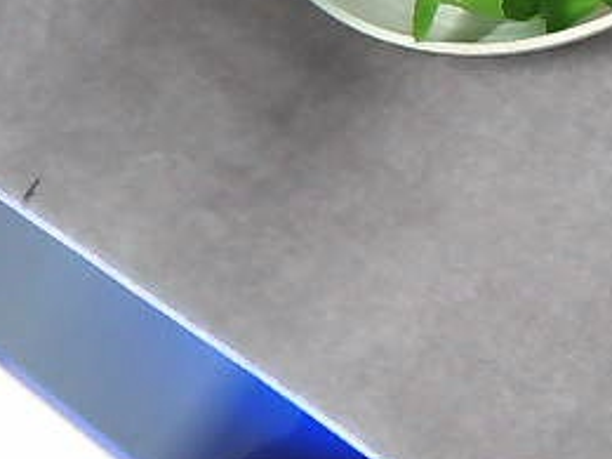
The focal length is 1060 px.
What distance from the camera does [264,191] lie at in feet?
1.252

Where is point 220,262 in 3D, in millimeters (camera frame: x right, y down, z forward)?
(-30, 12, 378)

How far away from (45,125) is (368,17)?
133 mm

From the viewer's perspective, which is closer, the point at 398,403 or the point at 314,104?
the point at 398,403

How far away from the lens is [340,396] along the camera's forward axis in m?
0.348

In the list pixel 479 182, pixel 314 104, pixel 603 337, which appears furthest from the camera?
pixel 314 104

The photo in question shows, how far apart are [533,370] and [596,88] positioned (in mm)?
98

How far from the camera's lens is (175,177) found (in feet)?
1.295

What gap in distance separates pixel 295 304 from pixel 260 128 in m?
0.069

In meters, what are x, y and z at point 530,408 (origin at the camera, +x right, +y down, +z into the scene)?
(0.071, 0.056, 0.326)

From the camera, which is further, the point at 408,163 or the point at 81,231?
the point at 81,231

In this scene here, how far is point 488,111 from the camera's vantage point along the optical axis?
36.3cm

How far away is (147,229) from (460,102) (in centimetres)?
12.1

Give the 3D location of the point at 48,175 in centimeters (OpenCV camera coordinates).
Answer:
(-9.7, -2.0, 41.2)

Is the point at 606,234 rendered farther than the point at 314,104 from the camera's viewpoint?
No

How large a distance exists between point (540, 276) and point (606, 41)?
0.277 ft

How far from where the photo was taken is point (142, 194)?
397mm

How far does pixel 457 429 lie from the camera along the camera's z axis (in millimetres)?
331

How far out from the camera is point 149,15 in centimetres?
42.2

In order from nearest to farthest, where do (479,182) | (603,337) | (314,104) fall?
(603,337), (479,182), (314,104)

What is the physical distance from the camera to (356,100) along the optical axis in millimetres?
382

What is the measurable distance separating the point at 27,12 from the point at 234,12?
3.52 inches

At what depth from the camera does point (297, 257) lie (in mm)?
369
